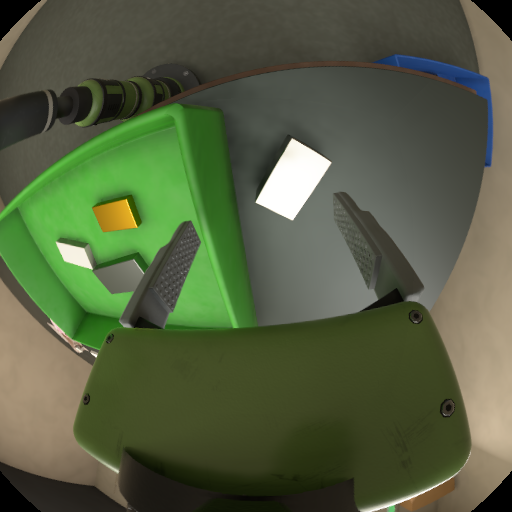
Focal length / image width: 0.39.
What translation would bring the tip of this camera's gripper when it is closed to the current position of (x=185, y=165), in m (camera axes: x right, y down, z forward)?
(-0.058, -0.042, -0.006)

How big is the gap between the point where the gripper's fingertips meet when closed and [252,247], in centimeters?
22.9

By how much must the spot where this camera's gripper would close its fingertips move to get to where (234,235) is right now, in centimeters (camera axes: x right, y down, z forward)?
(-3.4, -0.2, 13.8)

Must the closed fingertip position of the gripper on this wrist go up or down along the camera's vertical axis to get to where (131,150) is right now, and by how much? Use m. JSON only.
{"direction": "up", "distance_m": 0.141}

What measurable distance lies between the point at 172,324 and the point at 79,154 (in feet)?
1.76

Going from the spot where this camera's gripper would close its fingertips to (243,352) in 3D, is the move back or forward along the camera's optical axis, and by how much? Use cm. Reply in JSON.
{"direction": "back", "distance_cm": 10.0}

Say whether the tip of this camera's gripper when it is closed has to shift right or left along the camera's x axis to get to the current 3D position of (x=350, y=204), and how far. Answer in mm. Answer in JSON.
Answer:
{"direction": "right", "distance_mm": 53}

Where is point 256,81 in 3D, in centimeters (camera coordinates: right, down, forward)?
(0.1, -23.1, 19.6)

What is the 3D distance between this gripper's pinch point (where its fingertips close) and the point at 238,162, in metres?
0.17

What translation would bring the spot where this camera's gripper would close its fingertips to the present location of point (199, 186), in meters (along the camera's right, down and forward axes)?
(-0.050, -0.029, 0.008)

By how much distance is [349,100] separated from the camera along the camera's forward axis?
0.20 meters

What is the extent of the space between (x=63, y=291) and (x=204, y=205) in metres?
0.77

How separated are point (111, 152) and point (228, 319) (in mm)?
466

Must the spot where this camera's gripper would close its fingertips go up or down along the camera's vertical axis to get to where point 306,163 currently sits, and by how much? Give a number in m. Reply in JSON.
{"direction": "up", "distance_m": 0.086}

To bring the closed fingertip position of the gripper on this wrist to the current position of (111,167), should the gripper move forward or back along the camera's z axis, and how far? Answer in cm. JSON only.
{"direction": "forward", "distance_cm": 11.9}

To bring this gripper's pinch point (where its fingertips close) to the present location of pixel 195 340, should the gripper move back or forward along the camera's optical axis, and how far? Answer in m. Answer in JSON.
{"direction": "back", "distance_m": 0.095}

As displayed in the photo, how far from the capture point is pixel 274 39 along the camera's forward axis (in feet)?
1.81

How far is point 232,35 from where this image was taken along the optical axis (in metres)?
0.54

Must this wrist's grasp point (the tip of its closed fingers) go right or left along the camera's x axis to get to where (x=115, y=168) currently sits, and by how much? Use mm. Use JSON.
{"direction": "left", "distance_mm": 246}

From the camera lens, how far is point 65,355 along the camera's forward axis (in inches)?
71.07
